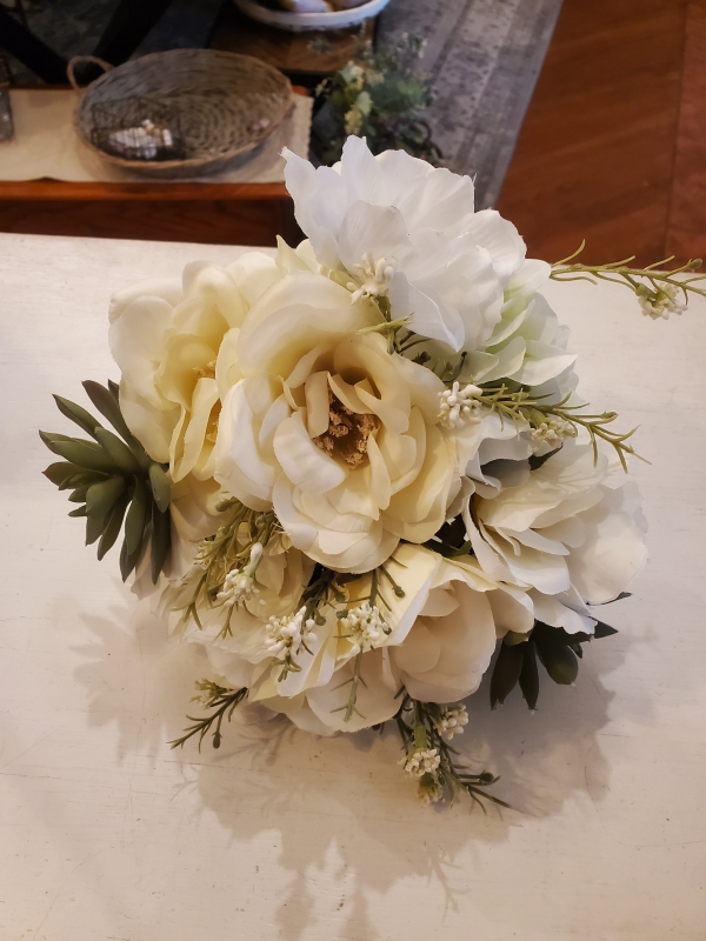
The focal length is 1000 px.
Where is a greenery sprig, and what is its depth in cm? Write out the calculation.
Position in the image: (112, 481)
Edge pixels: (84, 382), (157, 578)
Size in the image = √((157 - 84)² + (578 - 382)²) = 209 px
Real size ≈ 9.3 cm
Distance = focal length · real size / size in the image = 1000 · 9.3 / 209 = 44.5 cm
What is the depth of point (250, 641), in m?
0.438
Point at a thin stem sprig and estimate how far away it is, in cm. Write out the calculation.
Position in the image: (561, 412)
Edge pixels: (480, 387), (644, 458)
Size in the image = √((644 - 480)² + (458 - 387)²) = 179 px
Real size ≈ 7.2 cm
Distance = focal length · real size / size in the image = 1000 · 7.2 / 179 = 40.2 cm
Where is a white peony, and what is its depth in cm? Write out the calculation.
Position in the image: (333, 427)
Edge pixels: (274, 286), (387, 556)
Size in the image = √((387 - 274)² + (556 - 286)²) = 293 px
Real size ≈ 11.7 cm
Distance = focal length · real size / size in the image = 1000 · 11.7 / 293 = 39.9 cm
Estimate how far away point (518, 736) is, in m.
0.525
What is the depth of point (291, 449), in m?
0.393
